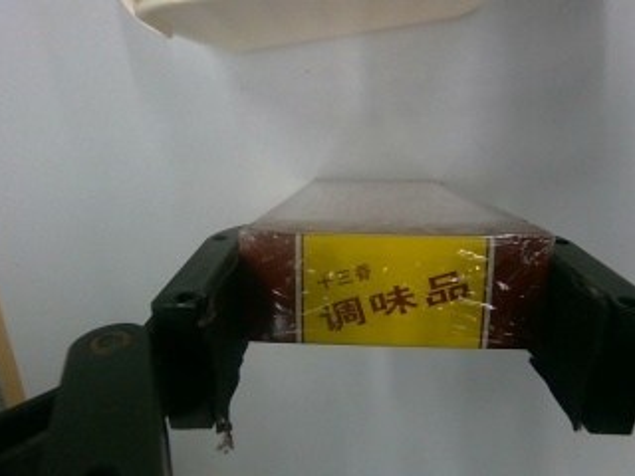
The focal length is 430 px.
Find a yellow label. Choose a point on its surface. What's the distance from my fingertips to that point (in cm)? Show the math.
Where the fingertips would meet: pixel (374, 262), depth ≈ 11.2 cm
Yellow label: pixel (391, 288), depth ≈ 7.0 cm
Ahead = object depth − fingertip depth = 7.0 − 11.2 = -4.2 cm
Right of the fingertips ≈ 0.0 cm
Down from the fingertips ≈ 0.2 cm
Total distance = √(ahead² + right² + down²) = √((-4.2)² + 0.0² + 0.2²) = 4.2 cm
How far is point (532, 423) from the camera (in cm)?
22.3
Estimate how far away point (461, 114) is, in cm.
19.0
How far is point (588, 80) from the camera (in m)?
0.18
